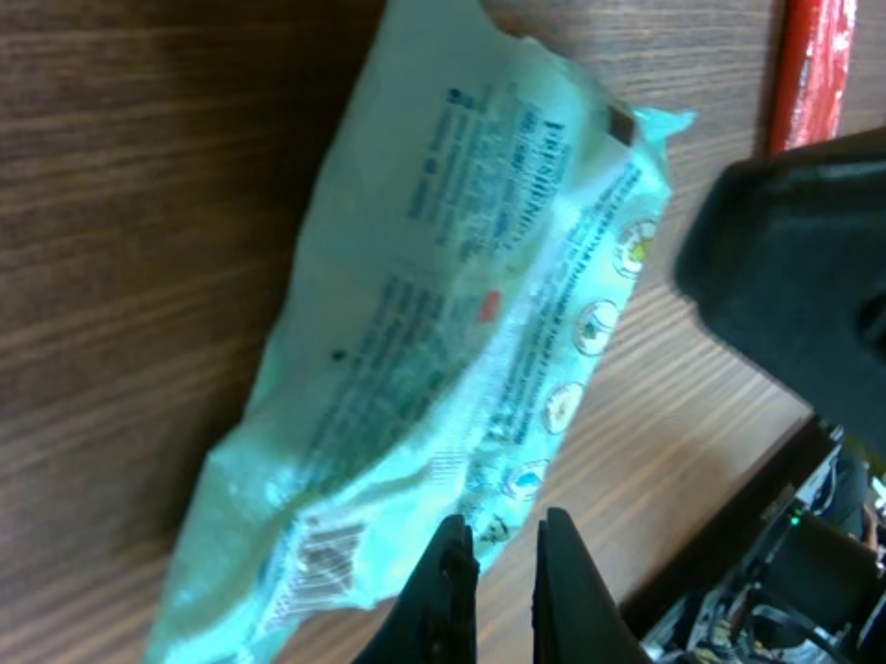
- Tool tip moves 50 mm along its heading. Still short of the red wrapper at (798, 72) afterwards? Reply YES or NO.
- YES
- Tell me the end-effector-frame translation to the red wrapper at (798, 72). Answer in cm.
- 8.9 cm right, 6.4 cm up and 12.7 cm forward
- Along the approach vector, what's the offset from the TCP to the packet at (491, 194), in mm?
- 16 mm
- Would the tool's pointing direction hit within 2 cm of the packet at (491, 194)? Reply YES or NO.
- NO
